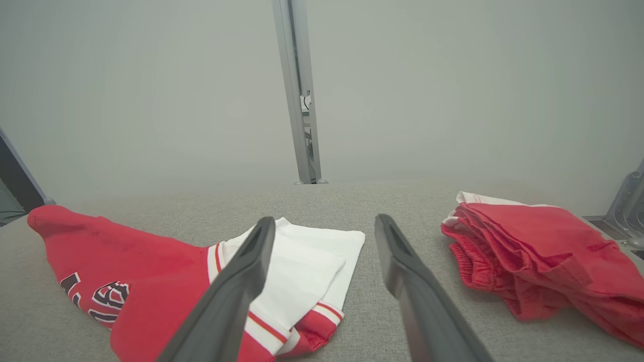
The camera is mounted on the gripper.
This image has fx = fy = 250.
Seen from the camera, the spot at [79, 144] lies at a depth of 30 in.
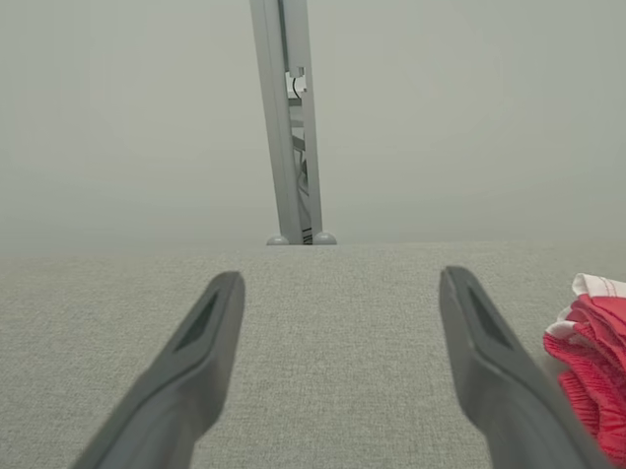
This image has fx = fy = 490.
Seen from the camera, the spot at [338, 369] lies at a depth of 12 in.
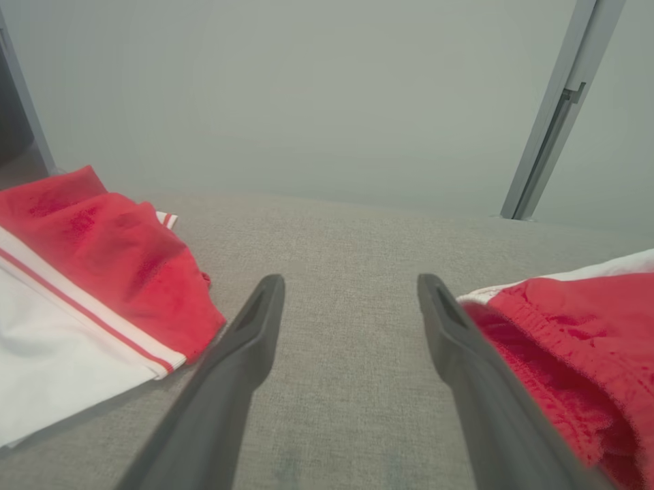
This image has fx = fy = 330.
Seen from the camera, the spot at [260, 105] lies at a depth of 25 in.
